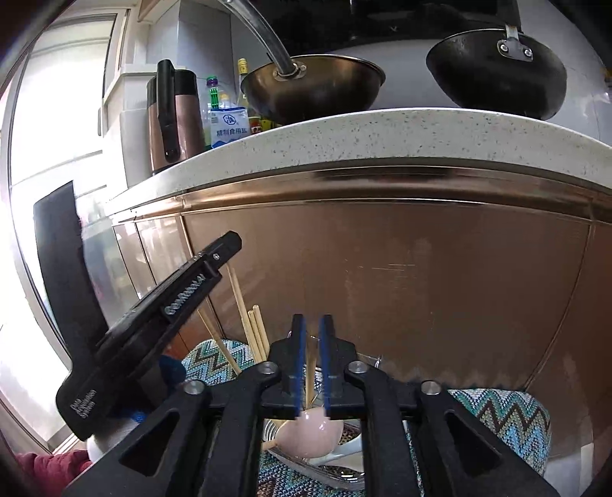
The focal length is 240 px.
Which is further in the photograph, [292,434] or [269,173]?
[269,173]

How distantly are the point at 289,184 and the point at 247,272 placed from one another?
0.155 m

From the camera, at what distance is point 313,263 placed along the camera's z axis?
0.277m

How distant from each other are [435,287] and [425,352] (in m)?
0.098

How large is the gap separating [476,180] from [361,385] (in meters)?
0.189

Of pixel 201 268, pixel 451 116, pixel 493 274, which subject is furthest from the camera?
pixel 493 274

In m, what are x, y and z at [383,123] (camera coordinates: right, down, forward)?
(0.061, -0.117, 0.170)

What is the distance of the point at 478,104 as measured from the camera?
288 millimetres

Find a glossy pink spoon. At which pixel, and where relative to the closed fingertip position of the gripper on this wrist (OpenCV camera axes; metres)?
[312, 434], offset (-0.001, 0.072, -0.011)

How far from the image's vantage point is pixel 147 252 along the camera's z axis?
0.502 meters

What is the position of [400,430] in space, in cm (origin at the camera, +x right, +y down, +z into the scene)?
(2.4, 4.6, 4.9)

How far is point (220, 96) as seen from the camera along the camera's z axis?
50.5cm

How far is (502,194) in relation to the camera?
15.0 cm

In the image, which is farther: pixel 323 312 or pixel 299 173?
pixel 323 312

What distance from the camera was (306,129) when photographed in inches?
7.97

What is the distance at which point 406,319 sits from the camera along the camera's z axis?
252 mm

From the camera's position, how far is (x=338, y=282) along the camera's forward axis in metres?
0.272

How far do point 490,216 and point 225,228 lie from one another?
0.324 meters
